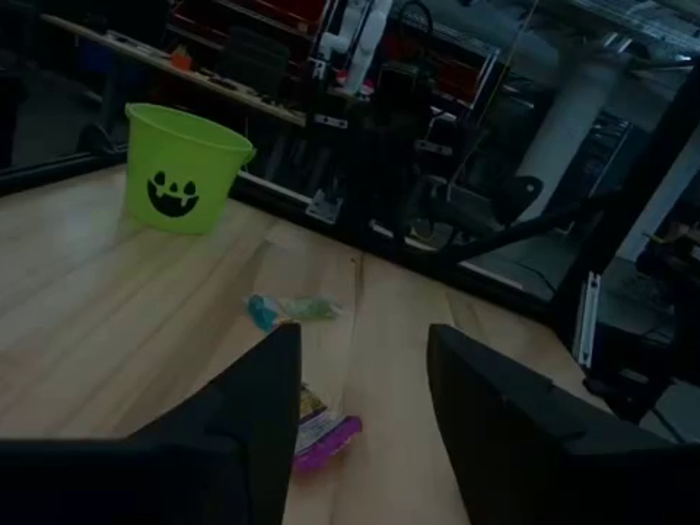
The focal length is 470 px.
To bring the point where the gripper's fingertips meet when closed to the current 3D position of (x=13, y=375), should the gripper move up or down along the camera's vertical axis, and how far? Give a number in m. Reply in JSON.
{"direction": "down", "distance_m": 0.051}

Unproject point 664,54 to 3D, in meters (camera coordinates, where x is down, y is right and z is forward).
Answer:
(-1.820, 2.748, 4.249)

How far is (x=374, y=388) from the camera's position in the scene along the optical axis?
1.405ft

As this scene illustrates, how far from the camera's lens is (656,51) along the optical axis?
4245 millimetres

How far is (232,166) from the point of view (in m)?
0.55

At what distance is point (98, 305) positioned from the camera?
1.236 feet

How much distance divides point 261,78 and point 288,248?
3043 millimetres

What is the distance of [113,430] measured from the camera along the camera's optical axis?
0.28 meters

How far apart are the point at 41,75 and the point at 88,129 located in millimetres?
3685

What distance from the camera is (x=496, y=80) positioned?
14.204 ft

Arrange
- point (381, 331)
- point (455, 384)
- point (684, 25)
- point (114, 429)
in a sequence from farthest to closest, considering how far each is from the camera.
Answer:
point (684, 25) > point (381, 331) > point (114, 429) > point (455, 384)

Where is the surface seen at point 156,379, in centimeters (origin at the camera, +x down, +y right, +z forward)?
(8.4, -13.8, 32.9)

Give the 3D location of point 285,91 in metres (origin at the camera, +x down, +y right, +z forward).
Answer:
(-1.225, -0.466, 3.362)

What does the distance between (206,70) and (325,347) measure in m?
3.30

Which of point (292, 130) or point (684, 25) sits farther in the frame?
point (684, 25)

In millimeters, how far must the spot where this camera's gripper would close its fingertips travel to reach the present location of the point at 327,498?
228

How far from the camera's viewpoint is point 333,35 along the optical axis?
106.29 inches

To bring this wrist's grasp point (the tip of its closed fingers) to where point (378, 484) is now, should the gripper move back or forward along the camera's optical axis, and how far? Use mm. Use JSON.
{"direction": "forward", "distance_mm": 214}

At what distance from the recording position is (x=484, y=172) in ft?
14.72

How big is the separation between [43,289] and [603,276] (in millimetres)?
806

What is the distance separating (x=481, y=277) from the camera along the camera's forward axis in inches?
32.56

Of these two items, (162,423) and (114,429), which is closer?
(162,423)

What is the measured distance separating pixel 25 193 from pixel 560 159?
4.64 meters

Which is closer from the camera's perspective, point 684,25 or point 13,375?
point 13,375

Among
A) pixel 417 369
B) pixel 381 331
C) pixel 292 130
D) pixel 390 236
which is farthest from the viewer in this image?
pixel 292 130

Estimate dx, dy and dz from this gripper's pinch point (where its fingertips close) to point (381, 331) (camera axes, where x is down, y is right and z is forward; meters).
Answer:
(0.058, 0.030, 0.425)

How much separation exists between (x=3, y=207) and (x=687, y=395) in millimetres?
1048
